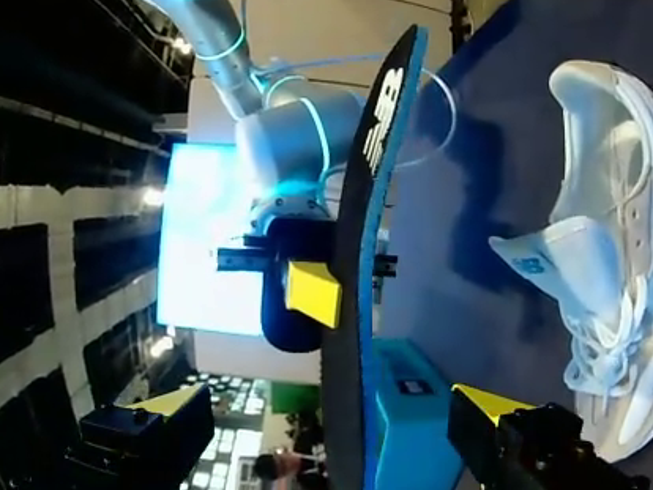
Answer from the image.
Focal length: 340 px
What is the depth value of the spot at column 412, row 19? 2.002 meters
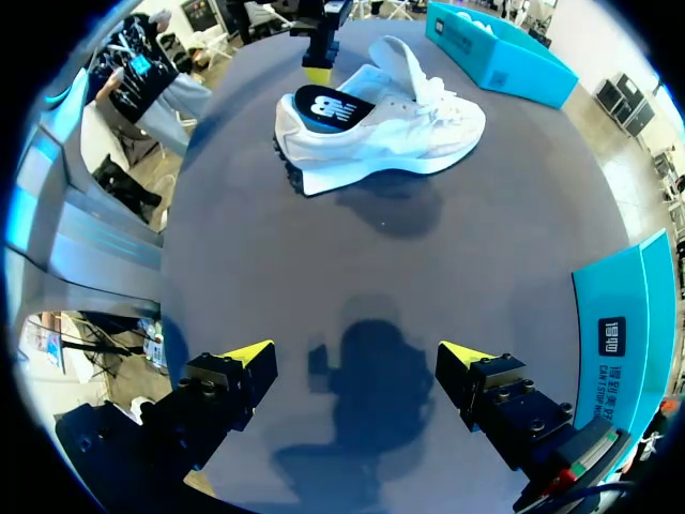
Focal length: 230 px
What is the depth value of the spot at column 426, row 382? 0.217 meters
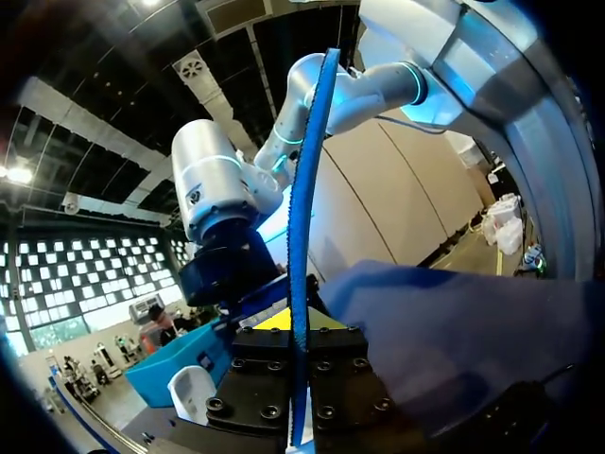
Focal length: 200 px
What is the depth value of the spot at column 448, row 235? 2.019 meters
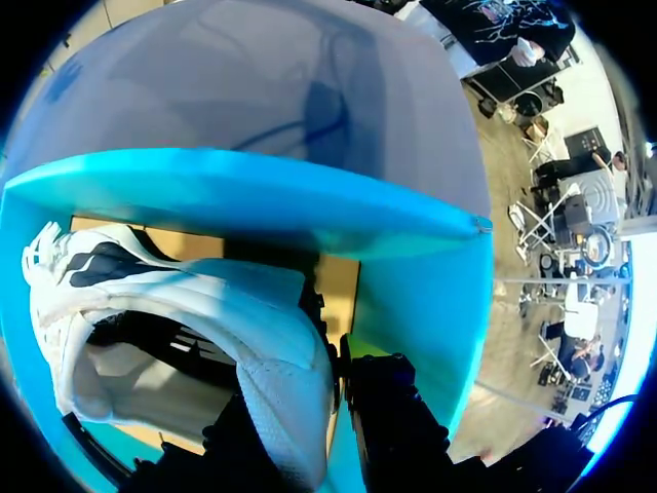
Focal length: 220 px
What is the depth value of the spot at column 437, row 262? 0.103 meters
